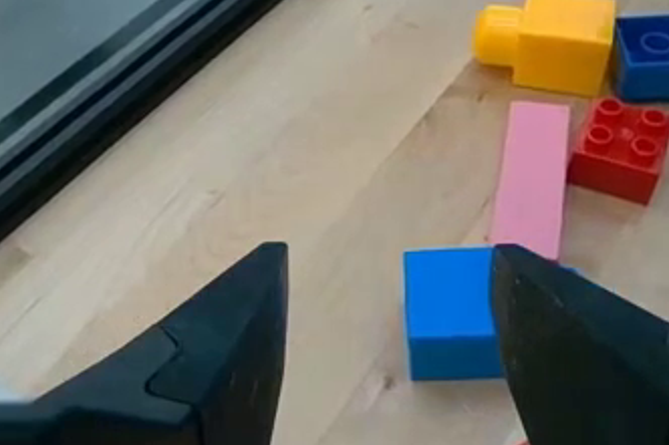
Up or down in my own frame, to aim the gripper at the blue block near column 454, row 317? Shift down.
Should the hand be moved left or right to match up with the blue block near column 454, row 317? Right, as far as I can tell.
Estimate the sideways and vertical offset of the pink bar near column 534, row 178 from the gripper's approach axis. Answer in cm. You'd move 6.7 cm to the right and 3.1 cm down.
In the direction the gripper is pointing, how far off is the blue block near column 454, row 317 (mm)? Approximately 72 mm.
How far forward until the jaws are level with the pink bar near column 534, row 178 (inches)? 5.2 in.
